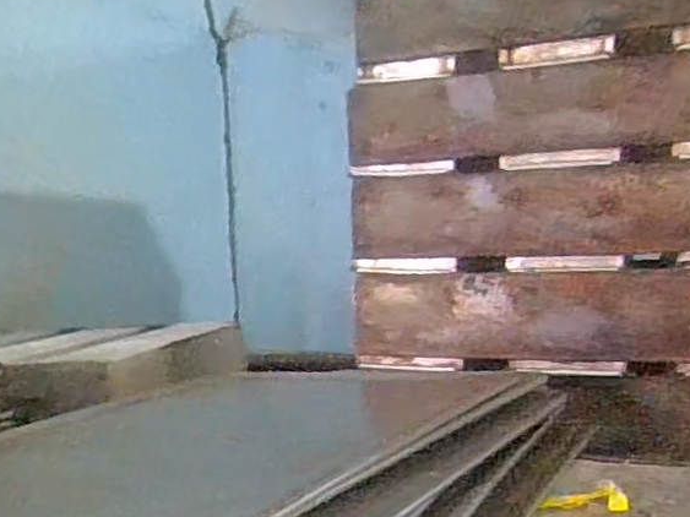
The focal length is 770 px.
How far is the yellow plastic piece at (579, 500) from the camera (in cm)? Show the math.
Edge pixels: (541, 503), (631, 507)
Physical span ≈ 5.1 cm
Apparent span = √((631 − 541)² + (507 − 503)²) = 90 px
Distance = focal length × physical span / apparent span = 770 × 5.1 / 90 = 43.6 cm
